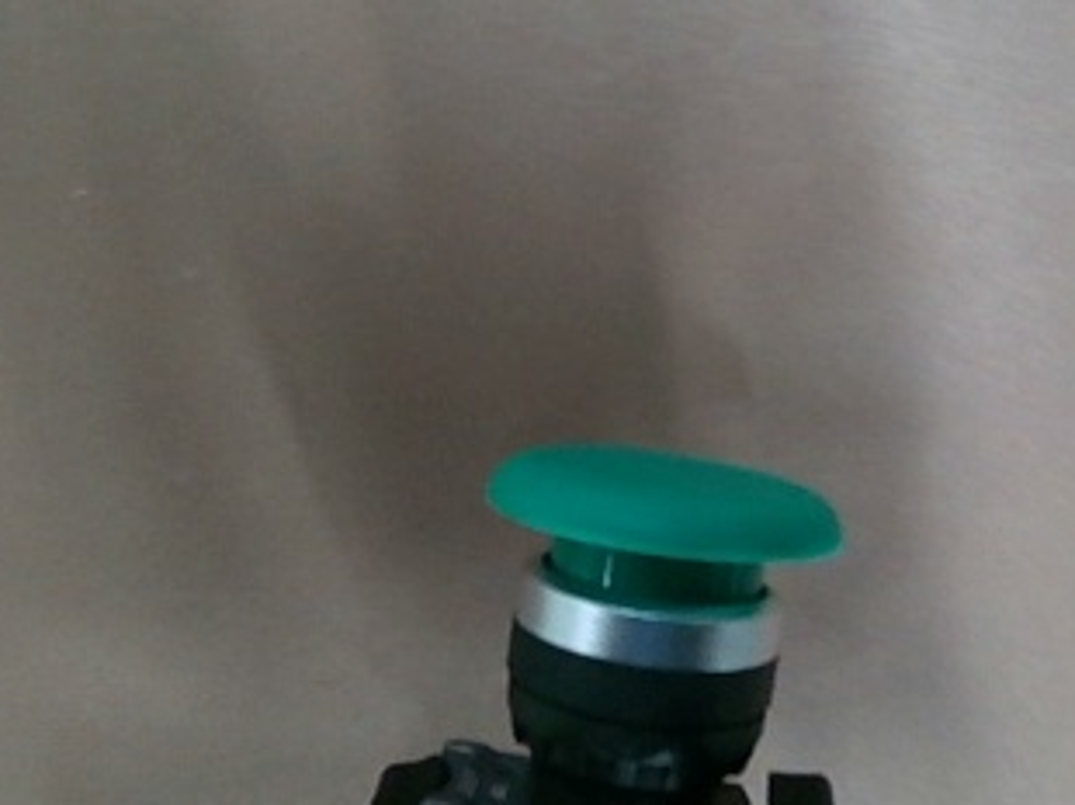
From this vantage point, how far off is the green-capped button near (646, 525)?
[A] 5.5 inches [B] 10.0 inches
[A]
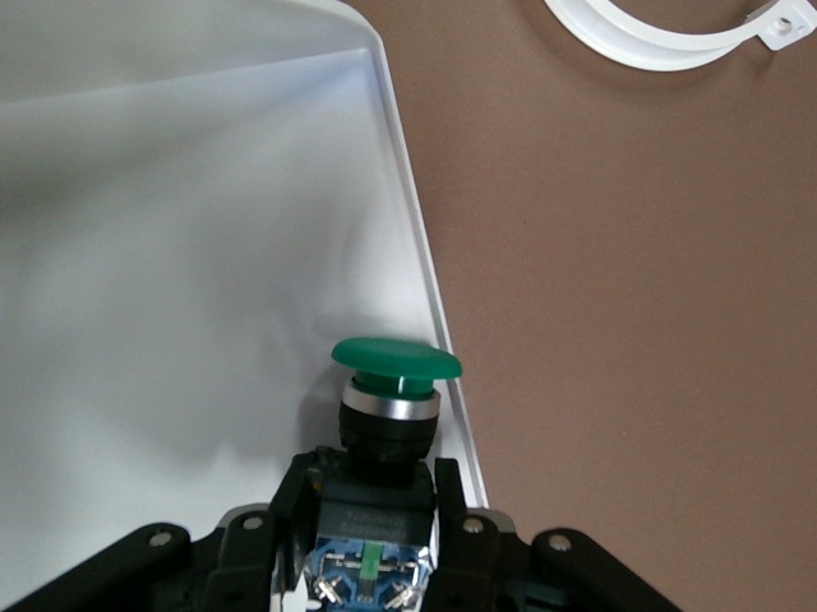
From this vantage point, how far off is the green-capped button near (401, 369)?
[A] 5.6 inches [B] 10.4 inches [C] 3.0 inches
[A]
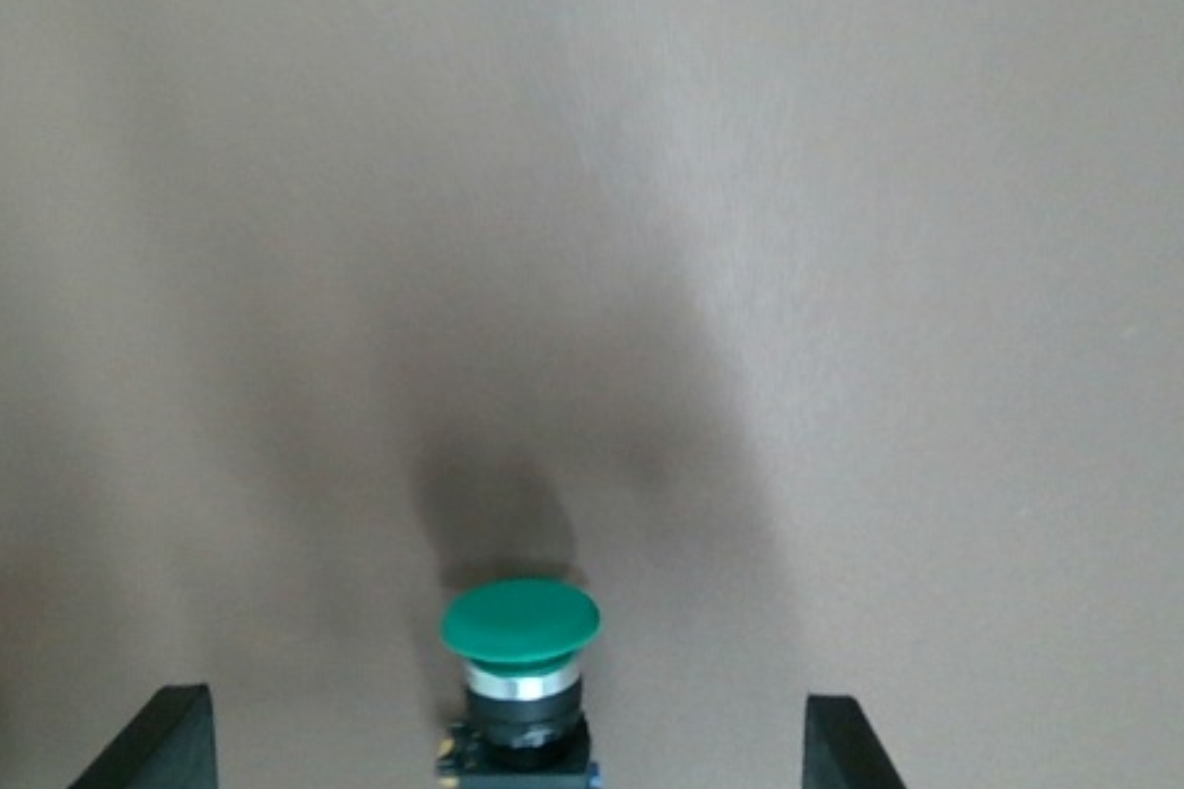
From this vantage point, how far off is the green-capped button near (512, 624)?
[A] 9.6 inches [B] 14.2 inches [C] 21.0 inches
[A]
